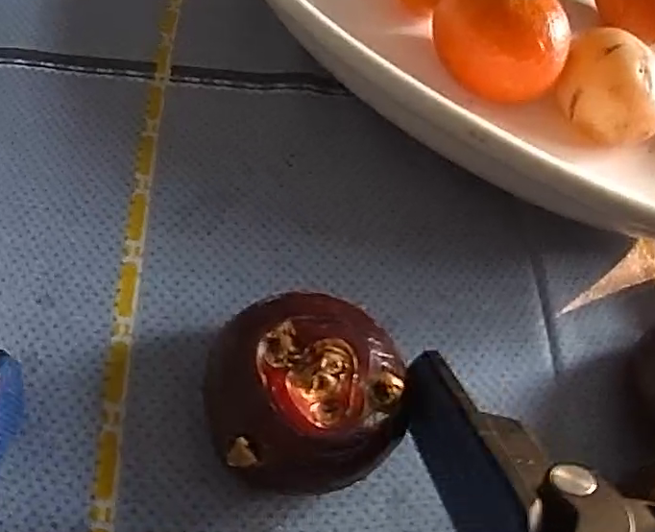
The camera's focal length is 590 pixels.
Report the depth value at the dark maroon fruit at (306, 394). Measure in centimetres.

Looks like 10.6 centimetres.

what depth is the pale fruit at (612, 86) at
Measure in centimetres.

The pale fruit at (612, 86) sits about 16.7 centimetres away.

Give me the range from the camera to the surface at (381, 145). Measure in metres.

Roughly 0.174 metres from the viewpoint.

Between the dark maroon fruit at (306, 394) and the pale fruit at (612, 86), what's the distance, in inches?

It's about 5.4 inches.

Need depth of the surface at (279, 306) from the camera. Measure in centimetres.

The depth is 11.5 centimetres.

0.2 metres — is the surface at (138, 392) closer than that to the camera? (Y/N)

Y

